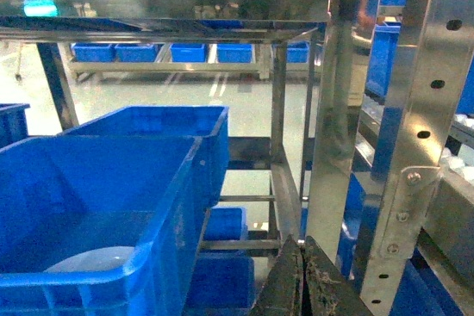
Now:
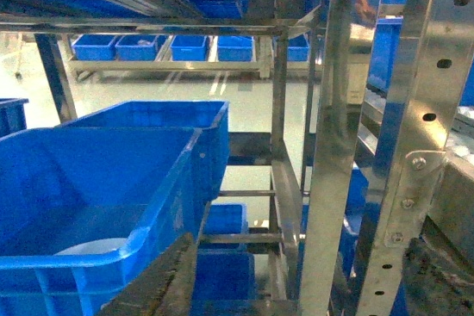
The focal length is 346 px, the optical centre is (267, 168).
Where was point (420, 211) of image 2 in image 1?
[416, 223]
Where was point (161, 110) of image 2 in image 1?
[161, 115]
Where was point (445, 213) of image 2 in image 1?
[439, 225]
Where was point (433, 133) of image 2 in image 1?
[428, 149]
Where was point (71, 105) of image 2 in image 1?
[71, 108]
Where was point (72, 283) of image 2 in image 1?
[78, 299]
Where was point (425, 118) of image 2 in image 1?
[419, 135]
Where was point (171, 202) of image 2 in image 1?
[173, 214]
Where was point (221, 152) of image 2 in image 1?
[221, 158]
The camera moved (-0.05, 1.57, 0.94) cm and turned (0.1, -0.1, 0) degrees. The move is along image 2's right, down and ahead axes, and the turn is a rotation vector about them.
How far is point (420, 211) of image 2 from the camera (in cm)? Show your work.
Same point in image 1: (416, 223)
Lens distortion: small
Corrected for the turn = (416, 223) rotated by (-0.1, 0.1, 0) degrees = (417, 224)
Parallax in y = 224 - 211 = 13 px
Pixels from centre = 224 - 168 = 56 px
Depth = (focal length · move down - pixels from centre · move ahead) / parallax = (346 · 1.57 - 56 · 0.94) / 13 = (543.22 - 52.64) / 13 = 490.58 / 13 = 37.7 cm
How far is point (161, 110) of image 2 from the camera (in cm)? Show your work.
Same point in image 1: (161, 115)
Lens distortion: small
Corrected for the turn = (161, 115) rotated by (-0.1, 0.1, 0) degrees = (162, 116)
Parallax in y = 116 - 110 = 6 px, too small to triangulate
Estimated depth ≈ 107.1 cm
